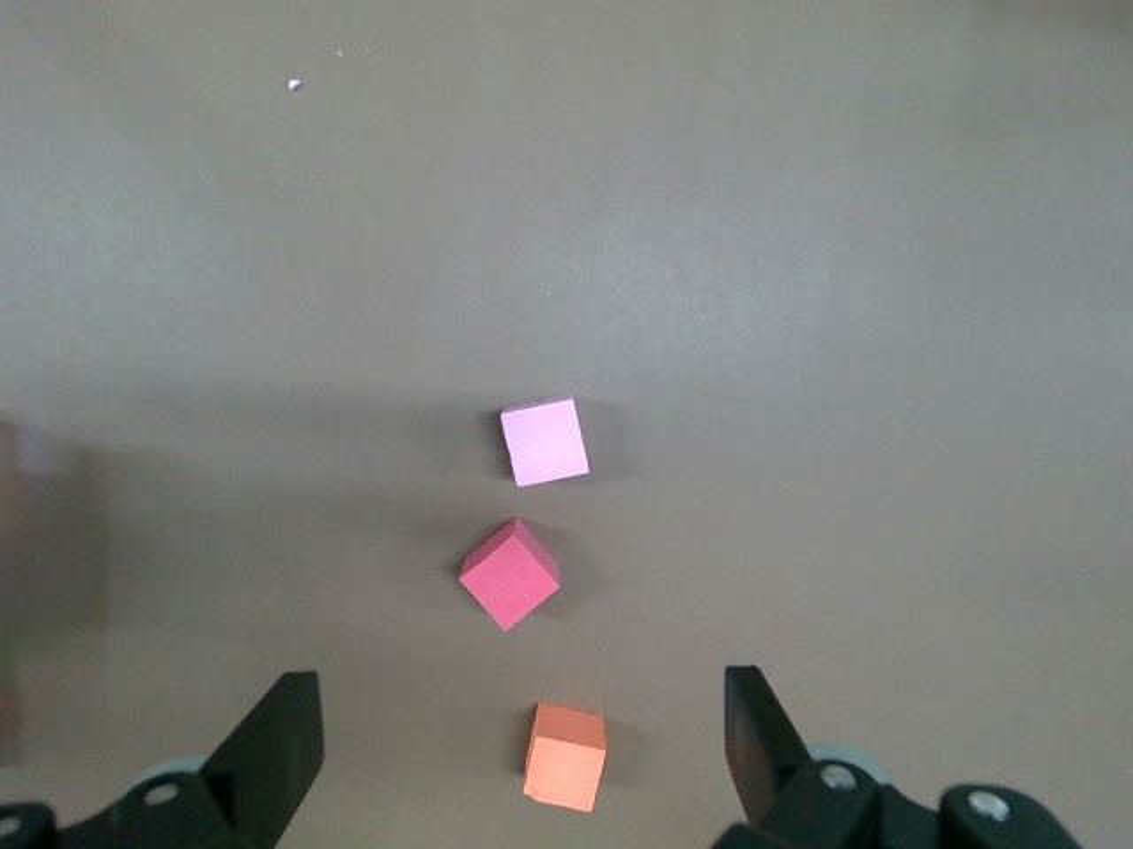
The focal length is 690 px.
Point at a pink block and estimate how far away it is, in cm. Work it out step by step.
Location: (540, 432)
Endpoints: (537, 404), (552, 480)
Span in the image = sqrt((552 - 537)**2 + (480 - 404)**2) = 77 px
Actual span ~ 6.2 cm
Depth = focal length * actual span / span in the image = 690 * 6.2 / 77 = 55.6 cm
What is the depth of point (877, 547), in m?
0.619
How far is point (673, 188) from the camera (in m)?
0.578
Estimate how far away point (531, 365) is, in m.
0.595
